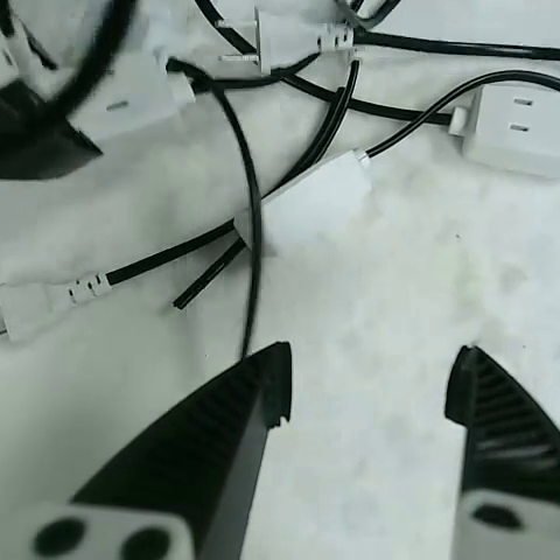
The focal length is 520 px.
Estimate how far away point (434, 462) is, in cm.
19.7
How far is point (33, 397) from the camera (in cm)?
19.8
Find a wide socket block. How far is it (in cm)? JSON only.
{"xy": [533, 123], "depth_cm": 20.7}
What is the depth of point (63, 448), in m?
0.194
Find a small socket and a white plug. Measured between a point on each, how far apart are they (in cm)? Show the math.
Small socket: pixel (312, 198), depth ≈ 19.0 cm
White plug: pixel (32, 308), depth ≈ 20.2 cm
Offset across the image ≈ 11.5 cm
Depth offset = 20.2 − 19.0 = 1.2 cm
Straight-line distance = √(offset across the image² + depth offset²) = √(11.5² + 1.2²) = 11.6 cm
